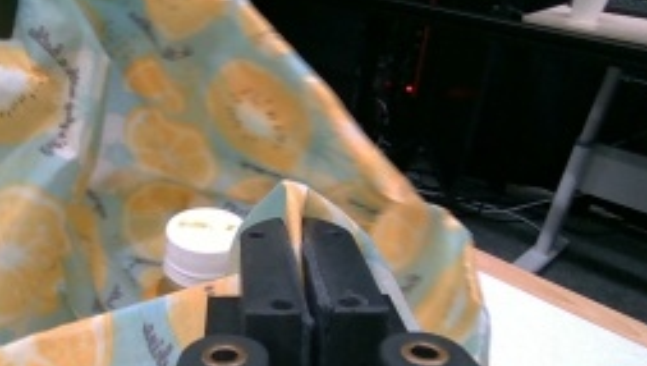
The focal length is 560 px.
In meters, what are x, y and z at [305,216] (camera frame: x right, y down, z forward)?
(-0.004, 0.007, 0.120)

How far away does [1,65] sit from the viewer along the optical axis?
0.18 metres

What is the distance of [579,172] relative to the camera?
1.70 m

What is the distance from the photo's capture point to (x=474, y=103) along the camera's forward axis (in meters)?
1.97

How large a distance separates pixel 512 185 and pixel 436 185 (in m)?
0.26

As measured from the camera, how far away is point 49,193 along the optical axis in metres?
0.18

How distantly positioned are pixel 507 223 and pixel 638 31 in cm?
97.9

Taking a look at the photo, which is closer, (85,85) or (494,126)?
(85,85)

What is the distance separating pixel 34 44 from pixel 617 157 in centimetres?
173.6

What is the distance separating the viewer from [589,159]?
1.70 meters

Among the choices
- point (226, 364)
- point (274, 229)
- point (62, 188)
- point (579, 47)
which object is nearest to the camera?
point (226, 364)

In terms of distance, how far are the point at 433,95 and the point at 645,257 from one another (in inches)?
34.50

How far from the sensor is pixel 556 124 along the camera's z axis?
1974 mm

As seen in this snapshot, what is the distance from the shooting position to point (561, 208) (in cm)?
174.9

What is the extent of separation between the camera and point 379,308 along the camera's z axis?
0.08 m

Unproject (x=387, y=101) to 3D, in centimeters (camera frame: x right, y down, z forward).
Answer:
(22.7, -29.9, 213.8)

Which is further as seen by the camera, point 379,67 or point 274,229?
point 379,67

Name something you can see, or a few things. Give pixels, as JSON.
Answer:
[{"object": "white cap", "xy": [200, 241]}]
